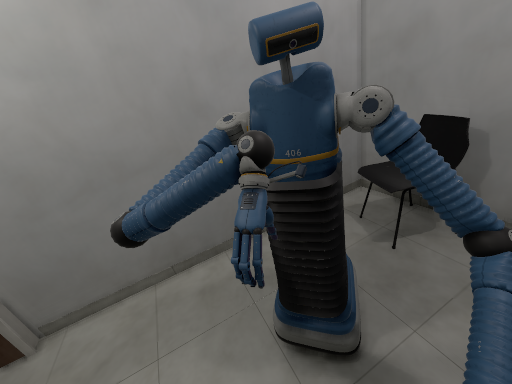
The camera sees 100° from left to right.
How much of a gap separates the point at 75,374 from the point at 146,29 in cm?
198.8

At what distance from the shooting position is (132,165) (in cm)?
139.0

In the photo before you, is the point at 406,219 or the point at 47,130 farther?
the point at 406,219

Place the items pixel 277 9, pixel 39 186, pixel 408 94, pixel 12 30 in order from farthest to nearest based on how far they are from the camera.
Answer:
pixel 408 94, pixel 277 9, pixel 39 186, pixel 12 30

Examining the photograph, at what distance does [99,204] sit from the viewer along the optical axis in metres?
1.377

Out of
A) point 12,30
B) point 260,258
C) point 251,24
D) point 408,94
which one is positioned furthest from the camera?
point 408,94

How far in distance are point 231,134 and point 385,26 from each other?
1721mm

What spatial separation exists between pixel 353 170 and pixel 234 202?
4.492ft

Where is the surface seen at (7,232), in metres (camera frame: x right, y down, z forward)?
(-1.422, 0.232, 1.223)

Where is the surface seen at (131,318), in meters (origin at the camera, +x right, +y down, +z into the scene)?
(-0.851, 0.864, 1.459)

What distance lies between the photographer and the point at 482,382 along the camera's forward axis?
0.417 m

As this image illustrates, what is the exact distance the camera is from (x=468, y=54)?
1.301 metres

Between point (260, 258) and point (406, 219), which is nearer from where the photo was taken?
point (260, 258)

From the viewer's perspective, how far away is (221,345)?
1175 mm

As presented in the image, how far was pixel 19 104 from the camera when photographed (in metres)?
1.090

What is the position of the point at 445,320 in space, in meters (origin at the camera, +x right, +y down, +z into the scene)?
(0.939, 0.637, 1.059)

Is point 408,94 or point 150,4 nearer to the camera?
point 150,4

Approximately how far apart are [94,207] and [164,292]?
30.71 inches

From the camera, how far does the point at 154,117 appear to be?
4.467 ft

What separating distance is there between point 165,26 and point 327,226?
1.426 meters

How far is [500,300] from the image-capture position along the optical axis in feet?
1.626

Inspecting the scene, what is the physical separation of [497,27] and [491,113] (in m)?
0.457

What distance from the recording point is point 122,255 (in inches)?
60.44
